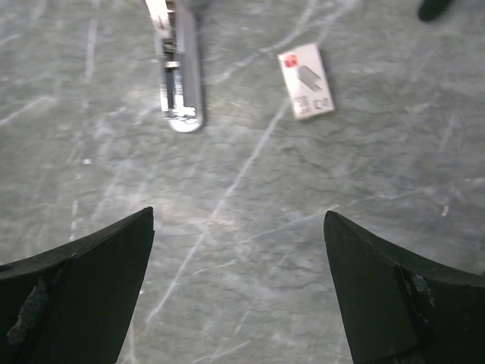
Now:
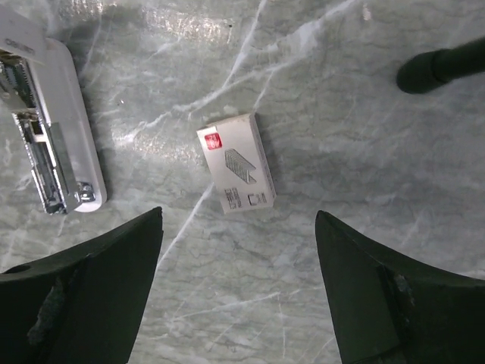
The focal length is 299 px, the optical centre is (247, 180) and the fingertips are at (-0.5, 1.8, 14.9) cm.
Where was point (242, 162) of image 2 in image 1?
[311, 75]
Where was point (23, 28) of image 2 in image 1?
out of view
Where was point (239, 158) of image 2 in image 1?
[309, 72]
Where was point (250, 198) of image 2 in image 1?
[317, 103]
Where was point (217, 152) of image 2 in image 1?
[293, 69]
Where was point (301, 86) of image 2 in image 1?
[350, 27]
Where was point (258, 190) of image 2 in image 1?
[322, 96]
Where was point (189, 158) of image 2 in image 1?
[269, 87]
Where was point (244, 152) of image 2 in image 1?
[312, 66]
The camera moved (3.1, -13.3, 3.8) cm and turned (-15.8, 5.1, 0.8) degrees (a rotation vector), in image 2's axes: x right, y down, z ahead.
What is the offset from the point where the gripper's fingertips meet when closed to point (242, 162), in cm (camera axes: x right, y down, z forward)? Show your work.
Same point in image 1: (311, 75)
Lens distortion: small
Without the rotation = (311, 75) rotated by (15.8, -5.1, -0.8) degrees = (289, -29)
Disparity in y = -29 − 162 = -191 px
Pixels from centre = -29 − 180 = -209 px
Depth = (focal length × move down − pixels from centre × move ahead) / disparity = (299 × (-13.3) − (-209) × 3.8) / (-191) = (-3976.7 − (-794.2)) / (-191) = -3182.5 / (-191) = 16.7 cm
Right of the camera = (x − centre x) × depth / focal length = (242 − 247) × 16.7 / 299 = -0.3 cm
Down from the camera = (y − centre y) × depth / focal length = (162 − 180) × 16.7 / 299 = -1.0 cm
Offset = (right, down, depth) − fingertips = (-0.3, -1.0, 16.7) − (-0.5, 1.8, 14.9) = (0.2, -2.8, 1.8) cm
Would the fingertips close on that exact spot? no
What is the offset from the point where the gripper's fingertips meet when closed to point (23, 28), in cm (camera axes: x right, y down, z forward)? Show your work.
Same point in image 1: out of view, so can't triangulate
Estimated depth ≈ 14.0 cm
Right of the camera = (x − centre x) × depth / focal length = (23 − 247) × 14.0 / 299 = -10.5 cm
Down from the camera = (y − centre y) × depth / focal length = (28 − 180) × 14.0 / 299 = -7.1 cm
Offset = (right, down, depth) − fingertips = (-10.5, -7.1, 14.0) − (-0.5, 1.8, 14.9) = (-10.0, -8.9, -0.9) cm
Would the fingertips close on that exact spot? no
